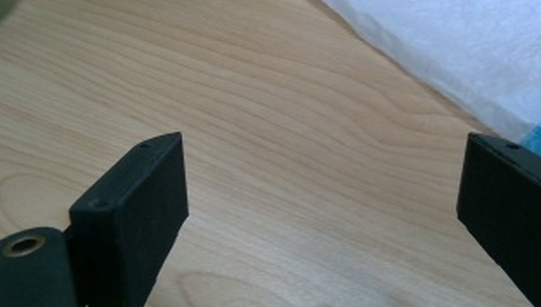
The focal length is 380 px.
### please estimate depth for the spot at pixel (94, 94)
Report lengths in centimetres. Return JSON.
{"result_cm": 21}

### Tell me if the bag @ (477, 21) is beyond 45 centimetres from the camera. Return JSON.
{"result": false}

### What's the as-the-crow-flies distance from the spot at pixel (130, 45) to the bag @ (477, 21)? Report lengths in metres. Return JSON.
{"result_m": 0.22}

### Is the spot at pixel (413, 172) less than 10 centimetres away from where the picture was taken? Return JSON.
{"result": false}

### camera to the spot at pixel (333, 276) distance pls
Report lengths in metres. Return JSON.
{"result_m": 0.13}

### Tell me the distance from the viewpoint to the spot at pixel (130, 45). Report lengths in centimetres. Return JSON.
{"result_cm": 24}

